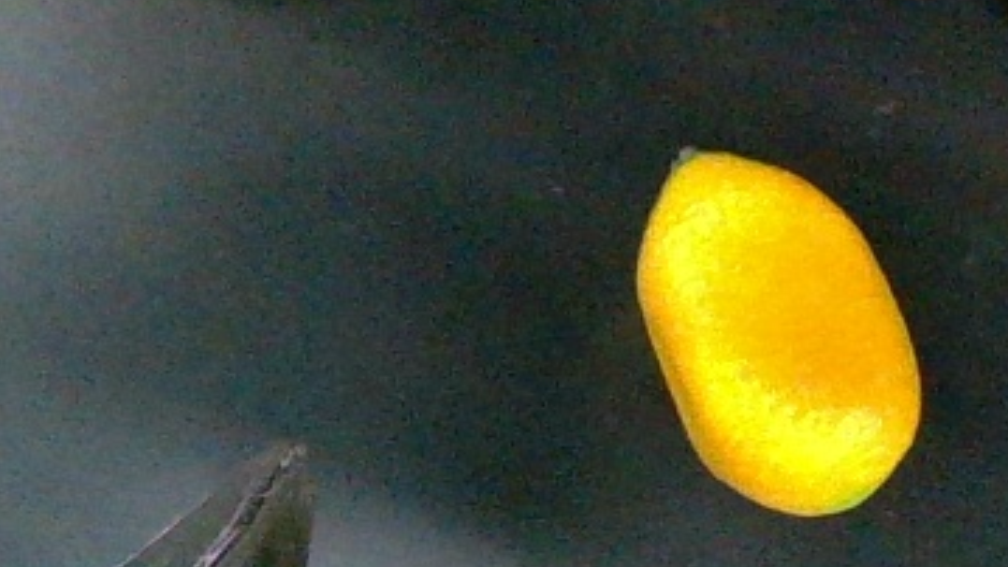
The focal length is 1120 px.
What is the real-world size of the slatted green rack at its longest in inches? not in view
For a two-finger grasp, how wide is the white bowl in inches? no white bowl in view
